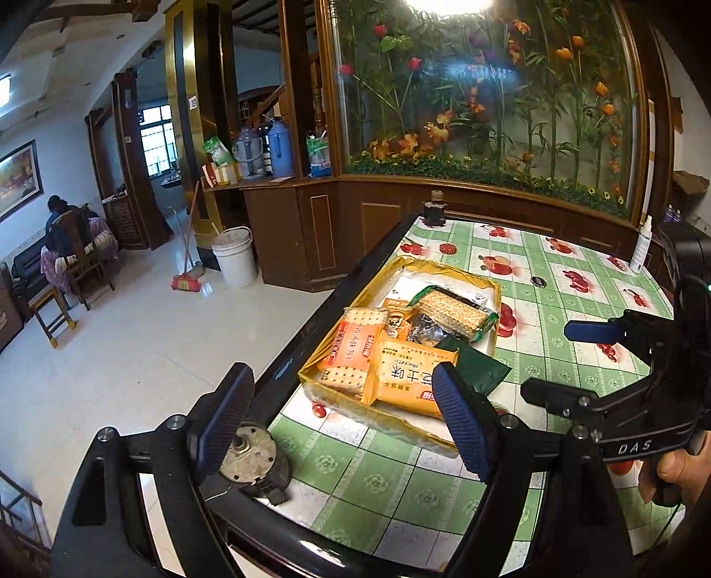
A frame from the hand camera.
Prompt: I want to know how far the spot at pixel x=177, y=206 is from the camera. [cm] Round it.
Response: 342cm

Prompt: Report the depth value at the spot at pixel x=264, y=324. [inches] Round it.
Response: 63in

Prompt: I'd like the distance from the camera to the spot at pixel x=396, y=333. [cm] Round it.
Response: 35cm

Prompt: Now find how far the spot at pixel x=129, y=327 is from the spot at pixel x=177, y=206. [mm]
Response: 2491mm

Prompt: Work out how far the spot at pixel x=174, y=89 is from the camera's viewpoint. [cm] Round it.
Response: 142cm

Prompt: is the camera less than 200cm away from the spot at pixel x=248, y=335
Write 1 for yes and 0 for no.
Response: 1

